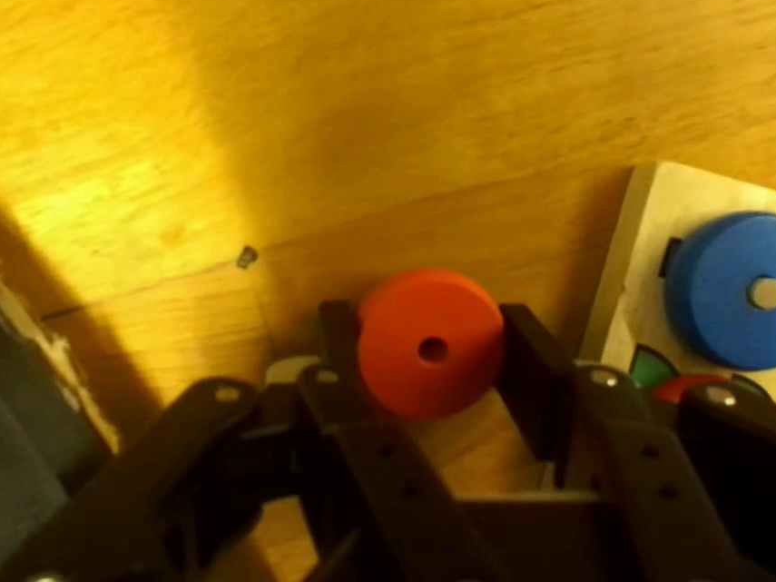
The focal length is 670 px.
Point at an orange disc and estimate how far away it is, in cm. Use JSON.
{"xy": [430, 315], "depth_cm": 15.5}
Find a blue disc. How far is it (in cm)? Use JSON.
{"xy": [749, 247], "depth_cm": 15.0}
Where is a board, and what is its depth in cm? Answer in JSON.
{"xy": [680, 194], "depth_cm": 16.0}
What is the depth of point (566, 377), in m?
0.131
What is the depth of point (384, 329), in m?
0.156
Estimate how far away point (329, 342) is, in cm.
14.5
